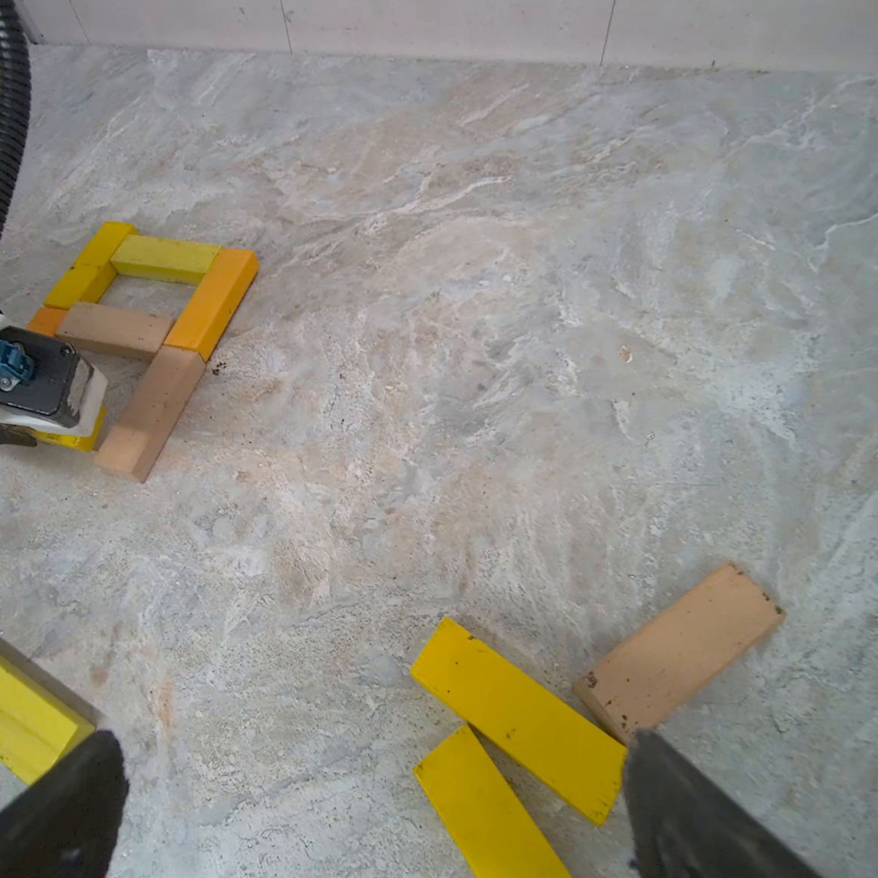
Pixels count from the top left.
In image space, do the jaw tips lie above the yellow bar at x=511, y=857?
yes
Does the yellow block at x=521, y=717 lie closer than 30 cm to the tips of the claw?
yes
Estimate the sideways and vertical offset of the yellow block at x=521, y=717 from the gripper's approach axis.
6.6 cm right, 10.1 cm down
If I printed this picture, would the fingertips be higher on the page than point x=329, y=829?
yes
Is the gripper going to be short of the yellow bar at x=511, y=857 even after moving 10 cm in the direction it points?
no
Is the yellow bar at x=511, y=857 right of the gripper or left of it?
right
